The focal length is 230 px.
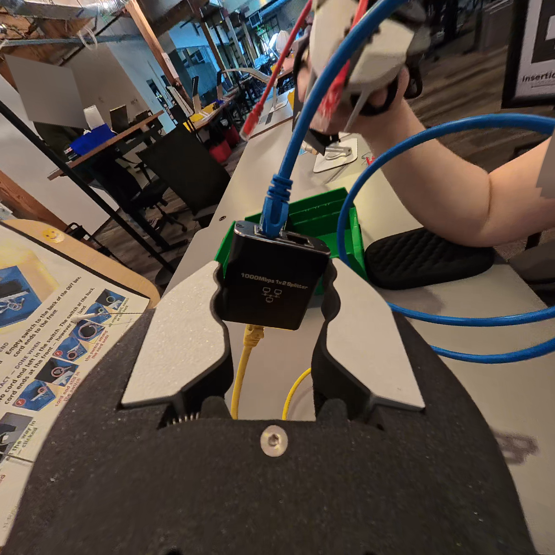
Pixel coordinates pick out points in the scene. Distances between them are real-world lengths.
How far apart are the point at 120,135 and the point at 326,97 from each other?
98.94 inches

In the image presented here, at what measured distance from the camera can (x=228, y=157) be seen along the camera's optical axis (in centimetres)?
457.7

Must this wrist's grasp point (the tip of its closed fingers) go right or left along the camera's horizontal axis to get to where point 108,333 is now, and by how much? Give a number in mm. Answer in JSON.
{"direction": "left", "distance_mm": 245}

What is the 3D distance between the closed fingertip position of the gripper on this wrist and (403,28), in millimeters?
195

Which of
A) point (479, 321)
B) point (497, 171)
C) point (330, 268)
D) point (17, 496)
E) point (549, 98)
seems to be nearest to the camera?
point (330, 268)

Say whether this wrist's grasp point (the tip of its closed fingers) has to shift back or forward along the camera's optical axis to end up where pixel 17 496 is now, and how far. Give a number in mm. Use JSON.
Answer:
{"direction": "forward", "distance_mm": 79}

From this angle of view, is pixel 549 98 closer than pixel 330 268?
No

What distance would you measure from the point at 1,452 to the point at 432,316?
1.395 ft

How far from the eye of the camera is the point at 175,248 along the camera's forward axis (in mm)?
2695

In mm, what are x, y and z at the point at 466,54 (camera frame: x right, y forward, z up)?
(2491, 3075, 2949)

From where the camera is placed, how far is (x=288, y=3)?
16.160 ft

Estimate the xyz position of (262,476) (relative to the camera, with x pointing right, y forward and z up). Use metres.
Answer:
(-0.003, 0.044, -0.038)

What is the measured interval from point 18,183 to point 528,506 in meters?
5.796

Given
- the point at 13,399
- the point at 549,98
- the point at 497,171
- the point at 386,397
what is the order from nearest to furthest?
1. the point at 386,397
2. the point at 13,399
3. the point at 497,171
4. the point at 549,98

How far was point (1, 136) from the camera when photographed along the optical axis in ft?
11.984

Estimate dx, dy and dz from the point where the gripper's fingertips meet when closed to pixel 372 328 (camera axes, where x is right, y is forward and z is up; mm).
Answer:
(35, -61, -27)

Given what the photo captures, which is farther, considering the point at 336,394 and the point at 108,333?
the point at 108,333

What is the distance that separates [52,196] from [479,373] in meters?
5.864

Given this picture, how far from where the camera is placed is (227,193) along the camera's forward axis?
1158 mm

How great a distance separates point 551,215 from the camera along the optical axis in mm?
289

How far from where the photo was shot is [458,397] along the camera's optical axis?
6.2 centimetres

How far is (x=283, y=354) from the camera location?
1.304 feet

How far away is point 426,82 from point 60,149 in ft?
13.905

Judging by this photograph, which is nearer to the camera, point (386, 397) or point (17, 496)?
point (386, 397)

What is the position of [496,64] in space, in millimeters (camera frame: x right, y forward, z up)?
(2354, 2506, 2291)

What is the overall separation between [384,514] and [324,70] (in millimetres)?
136

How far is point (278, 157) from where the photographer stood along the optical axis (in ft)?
4.010
